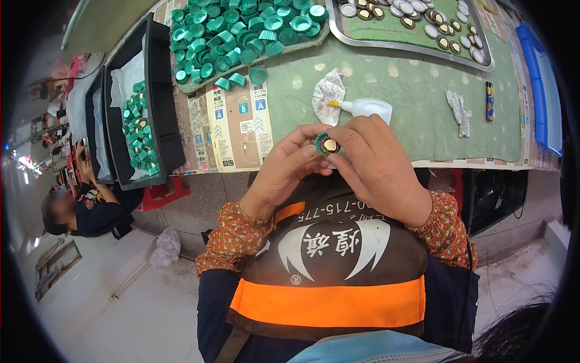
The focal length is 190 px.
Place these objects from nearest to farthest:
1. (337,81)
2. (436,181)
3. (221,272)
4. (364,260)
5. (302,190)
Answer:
(364,260), (337,81), (221,272), (302,190), (436,181)

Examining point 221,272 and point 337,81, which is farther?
point 221,272

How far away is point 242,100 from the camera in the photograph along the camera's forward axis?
0.32 m

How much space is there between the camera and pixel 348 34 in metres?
0.23

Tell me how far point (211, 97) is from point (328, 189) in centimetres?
30.7

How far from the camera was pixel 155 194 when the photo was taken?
152.9 cm

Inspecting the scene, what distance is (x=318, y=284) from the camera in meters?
0.22

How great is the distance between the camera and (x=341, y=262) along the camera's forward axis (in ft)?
0.74

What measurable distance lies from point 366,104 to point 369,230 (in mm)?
183

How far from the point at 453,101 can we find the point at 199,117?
513 mm

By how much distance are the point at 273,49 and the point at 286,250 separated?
0.32 metres

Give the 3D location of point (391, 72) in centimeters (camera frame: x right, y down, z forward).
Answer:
(16.6, -18.1, 23.8)

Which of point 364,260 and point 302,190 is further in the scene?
point 302,190

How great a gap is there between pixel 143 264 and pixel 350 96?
2163 mm

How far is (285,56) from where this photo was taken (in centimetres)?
27.3

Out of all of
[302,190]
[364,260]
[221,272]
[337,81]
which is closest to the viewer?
[364,260]

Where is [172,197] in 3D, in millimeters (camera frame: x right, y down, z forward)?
(-923, 123, 1222)

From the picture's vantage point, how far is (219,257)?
0.33m

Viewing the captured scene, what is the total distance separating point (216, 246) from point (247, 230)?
0.294 feet

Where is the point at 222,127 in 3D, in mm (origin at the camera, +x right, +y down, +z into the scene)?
(-142, -112, 349)

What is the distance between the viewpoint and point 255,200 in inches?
10.90

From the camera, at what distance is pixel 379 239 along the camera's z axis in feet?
0.69
